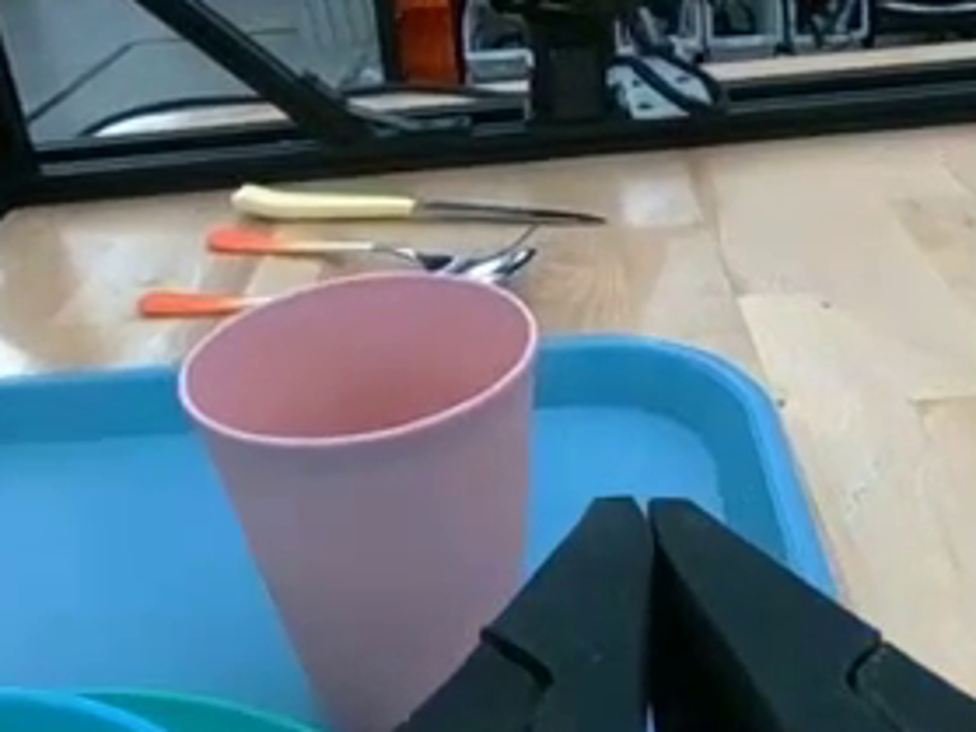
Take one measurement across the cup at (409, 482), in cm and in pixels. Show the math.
True span ~ 6.5 cm
Opposite edges: (254, 553), (529, 429)
Apparent span = sqrt((529 - 254)**2 + (553 - 429)**2) = 302 px
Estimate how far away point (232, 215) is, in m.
0.625
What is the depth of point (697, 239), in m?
0.544
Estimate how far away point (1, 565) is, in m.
0.366
